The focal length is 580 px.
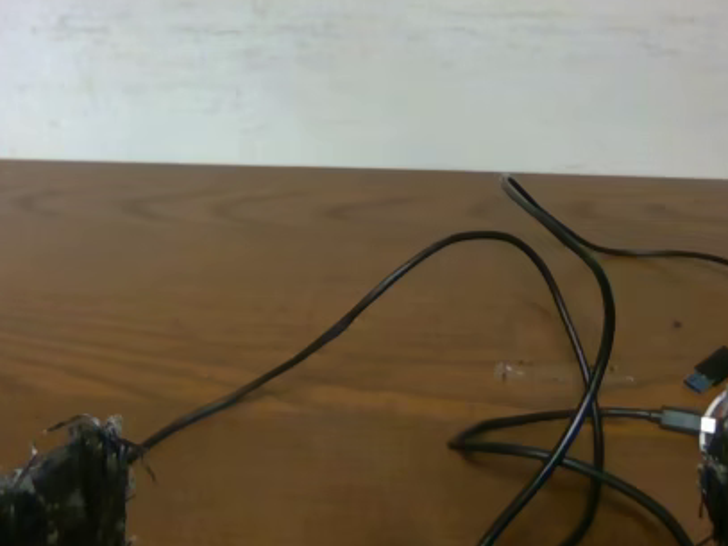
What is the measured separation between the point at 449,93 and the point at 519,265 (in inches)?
8.31

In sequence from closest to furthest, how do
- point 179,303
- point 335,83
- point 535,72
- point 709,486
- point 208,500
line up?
point 709,486 → point 208,500 → point 179,303 → point 535,72 → point 335,83

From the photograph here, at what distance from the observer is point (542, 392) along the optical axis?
33.0 cm

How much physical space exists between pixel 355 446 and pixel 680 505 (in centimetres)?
16.0

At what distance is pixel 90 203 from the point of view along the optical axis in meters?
0.575

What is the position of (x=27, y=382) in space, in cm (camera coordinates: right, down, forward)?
(-20.2, 6.6, 36.3)

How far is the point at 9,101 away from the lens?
0.649 meters

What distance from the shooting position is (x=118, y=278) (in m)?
0.459

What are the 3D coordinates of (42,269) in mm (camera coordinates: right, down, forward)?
(-254, -3, 474)

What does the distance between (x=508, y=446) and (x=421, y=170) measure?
1.214 feet

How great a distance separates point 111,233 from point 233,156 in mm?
170

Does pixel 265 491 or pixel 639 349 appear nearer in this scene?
pixel 265 491

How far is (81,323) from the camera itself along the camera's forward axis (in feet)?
1.350

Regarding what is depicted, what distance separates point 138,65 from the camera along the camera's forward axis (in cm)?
60.3

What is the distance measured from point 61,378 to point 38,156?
16.34 inches

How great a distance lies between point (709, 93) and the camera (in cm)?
52.5

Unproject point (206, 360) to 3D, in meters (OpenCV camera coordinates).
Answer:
(-0.098, 0.055, 0.372)

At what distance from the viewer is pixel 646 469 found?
281 millimetres

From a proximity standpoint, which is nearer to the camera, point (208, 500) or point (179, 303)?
point (208, 500)

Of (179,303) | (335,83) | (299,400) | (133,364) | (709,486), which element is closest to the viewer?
(709,486)

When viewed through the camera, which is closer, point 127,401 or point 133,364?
point 127,401

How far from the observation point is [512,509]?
0.267m

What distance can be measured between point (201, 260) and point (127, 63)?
265 millimetres
